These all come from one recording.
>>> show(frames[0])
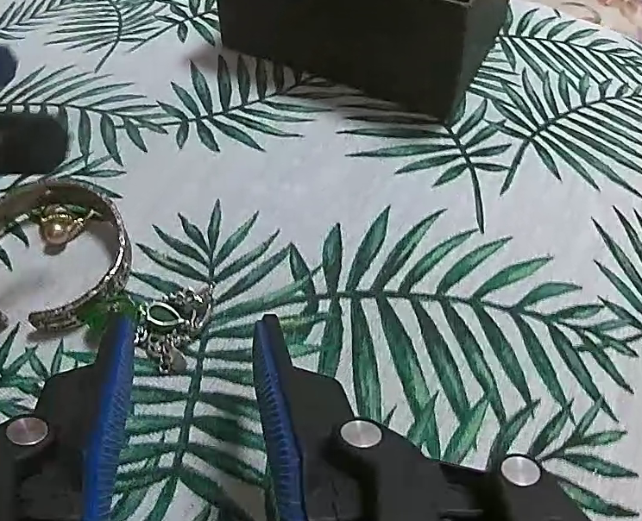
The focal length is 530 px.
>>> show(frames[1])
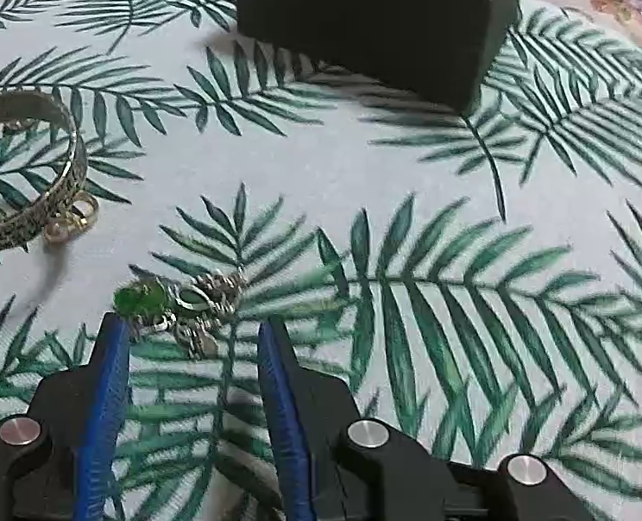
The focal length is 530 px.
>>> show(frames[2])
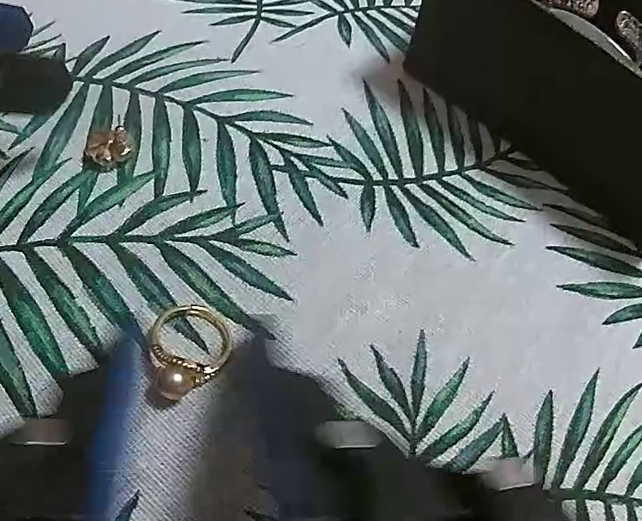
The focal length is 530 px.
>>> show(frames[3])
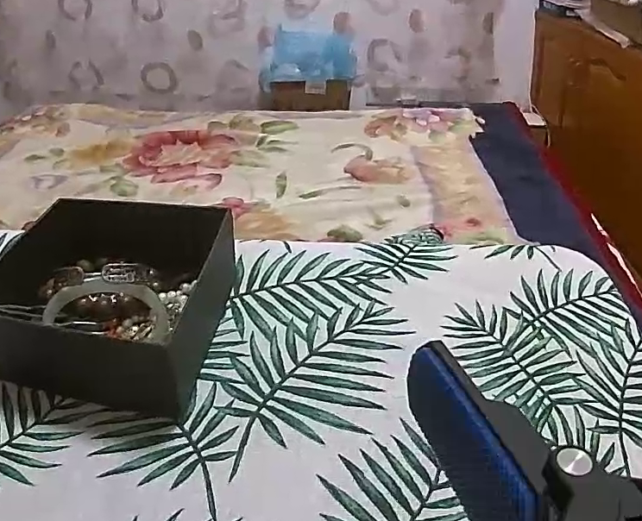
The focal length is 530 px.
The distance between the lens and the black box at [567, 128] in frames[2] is 18 cm.
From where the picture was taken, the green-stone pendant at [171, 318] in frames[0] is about 16 cm away.
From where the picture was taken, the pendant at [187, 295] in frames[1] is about 16 cm away.
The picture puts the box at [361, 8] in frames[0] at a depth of 21 cm.
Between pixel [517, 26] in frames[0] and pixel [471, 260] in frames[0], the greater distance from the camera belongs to pixel [517, 26] in frames[0].
